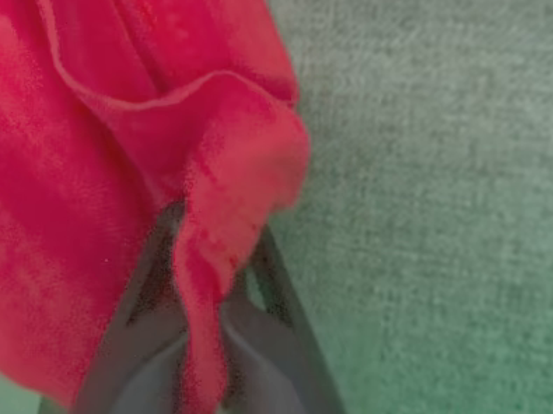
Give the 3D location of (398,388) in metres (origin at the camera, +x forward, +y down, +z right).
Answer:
(0.098, 0.024, 0.016)

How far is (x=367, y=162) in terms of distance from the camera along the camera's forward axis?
0.308 feet

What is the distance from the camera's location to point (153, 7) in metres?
0.090

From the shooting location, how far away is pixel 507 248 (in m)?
0.093

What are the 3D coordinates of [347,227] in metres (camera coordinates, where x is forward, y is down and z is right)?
(0.096, 0.003, 0.009)

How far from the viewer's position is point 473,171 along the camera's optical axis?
9.2 centimetres

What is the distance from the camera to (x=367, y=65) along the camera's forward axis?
0.301 feet

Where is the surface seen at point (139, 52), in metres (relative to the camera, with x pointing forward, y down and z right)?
(0.092, -0.021, -0.019)

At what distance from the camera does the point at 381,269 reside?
3.78 inches

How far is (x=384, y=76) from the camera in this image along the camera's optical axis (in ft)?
0.301

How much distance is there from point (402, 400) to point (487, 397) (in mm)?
11

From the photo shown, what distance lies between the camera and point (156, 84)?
9.3 centimetres

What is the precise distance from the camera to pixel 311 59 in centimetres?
9.3
